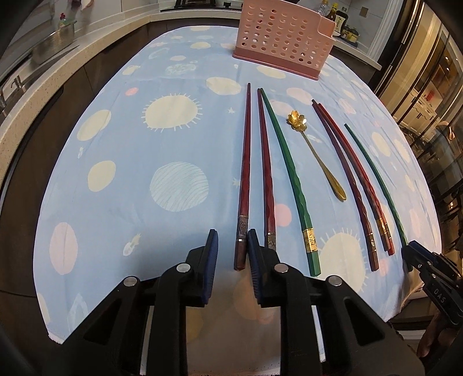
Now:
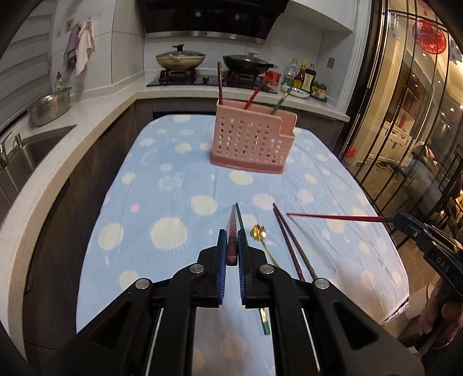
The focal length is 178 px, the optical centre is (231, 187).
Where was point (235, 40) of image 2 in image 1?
out of view
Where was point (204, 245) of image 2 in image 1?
[221, 125]
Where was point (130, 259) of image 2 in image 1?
[110, 145]
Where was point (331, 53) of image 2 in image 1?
[364, 3]
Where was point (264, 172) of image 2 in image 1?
[297, 73]
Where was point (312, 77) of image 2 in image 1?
[344, 19]
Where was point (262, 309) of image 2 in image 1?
[309, 229]
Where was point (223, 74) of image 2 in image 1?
hidden
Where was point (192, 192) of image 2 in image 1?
[209, 75]
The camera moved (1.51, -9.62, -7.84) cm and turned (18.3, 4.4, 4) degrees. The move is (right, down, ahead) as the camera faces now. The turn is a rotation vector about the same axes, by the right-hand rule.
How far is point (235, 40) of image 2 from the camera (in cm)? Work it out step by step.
Match in image 1: out of view, so can't triangulate
Estimated depth ~ 102.3 cm
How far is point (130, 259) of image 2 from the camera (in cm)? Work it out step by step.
Match in image 1: (110, 145)
Lens distortion: too large to triangulate
Estimated depth ~ 22.5 cm
